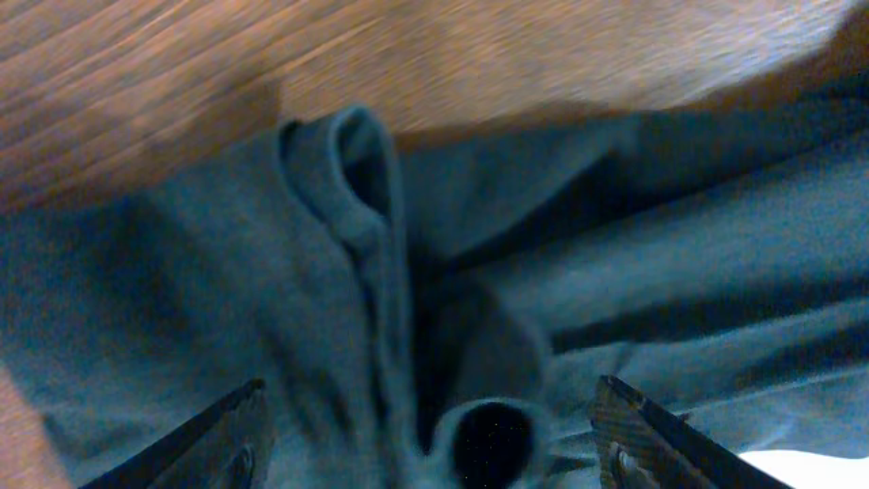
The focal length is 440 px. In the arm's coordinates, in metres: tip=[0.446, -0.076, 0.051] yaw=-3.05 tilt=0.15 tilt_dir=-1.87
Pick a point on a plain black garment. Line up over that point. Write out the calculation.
Plain black garment: at (429, 285)
Spot straight below the gripper: (424, 313)
Gap right in the image ~ 0.002 m
Gap up in the image ~ 0.007 m
Image right, in the arm's axes = (cos(yaw), sin(yaw)) = (cos(-3.05), sin(-3.05)) = (-0.996, -0.091)
Image up, in the arm's axes = (-sin(yaw), cos(yaw)) = (0.091, -0.996)
Move = gap right * image right + gap up * image up = 0.002 * (-0.996, -0.091) + 0.007 * (0.091, -0.996) = (-0.001, -0.007) m
New position = tip + move = (0.446, -0.076) + (-0.001, -0.007) = (0.445, -0.083) m
Length of the move = sqrt((-0.001)**2 + (-0.007)**2) = 0.007 m
Already lined up (within 0.02 m)? 0.007 < 0.02, so yes
